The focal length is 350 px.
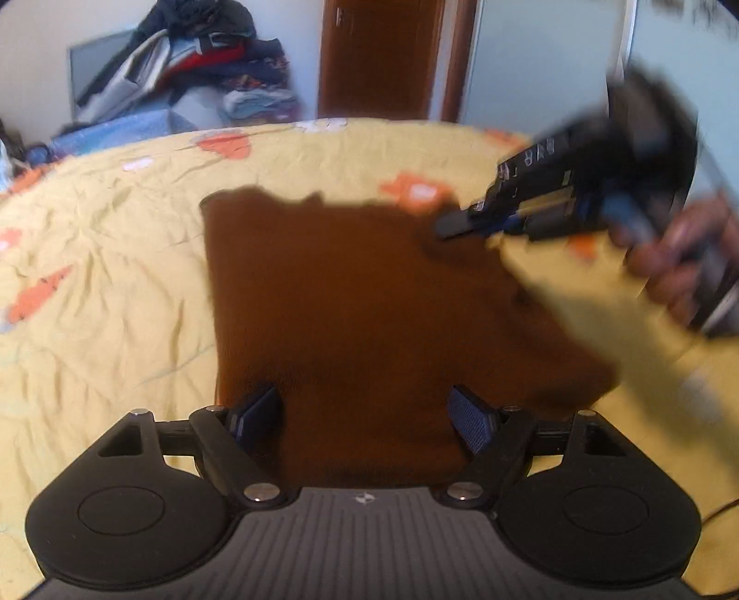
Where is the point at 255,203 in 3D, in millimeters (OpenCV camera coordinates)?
(-95, -93, 286)

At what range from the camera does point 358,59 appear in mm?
2015

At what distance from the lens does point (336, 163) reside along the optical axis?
44.3cm

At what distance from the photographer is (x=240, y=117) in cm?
169.0

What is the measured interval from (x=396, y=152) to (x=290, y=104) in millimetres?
1743

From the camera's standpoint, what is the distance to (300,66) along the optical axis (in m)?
1.932

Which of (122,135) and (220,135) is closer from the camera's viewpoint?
(220,135)

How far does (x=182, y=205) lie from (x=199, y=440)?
1.085 feet

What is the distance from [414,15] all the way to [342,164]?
246.6 cm

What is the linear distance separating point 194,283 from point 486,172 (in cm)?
44.3

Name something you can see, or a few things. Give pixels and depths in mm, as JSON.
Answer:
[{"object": "brown garment", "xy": [360, 314], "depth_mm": 196}, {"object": "yellow flowered bed", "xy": [116, 259], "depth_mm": 258}, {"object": "door", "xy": [379, 56], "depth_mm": 2046}]

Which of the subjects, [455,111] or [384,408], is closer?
[384,408]

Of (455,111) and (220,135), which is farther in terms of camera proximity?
(455,111)

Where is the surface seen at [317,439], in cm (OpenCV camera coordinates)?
(-1.9, 5.5, 14.0)

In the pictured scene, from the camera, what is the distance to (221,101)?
1.559 meters

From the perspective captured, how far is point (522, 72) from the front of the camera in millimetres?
976

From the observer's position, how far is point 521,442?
0.078 metres

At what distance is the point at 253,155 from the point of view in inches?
17.79
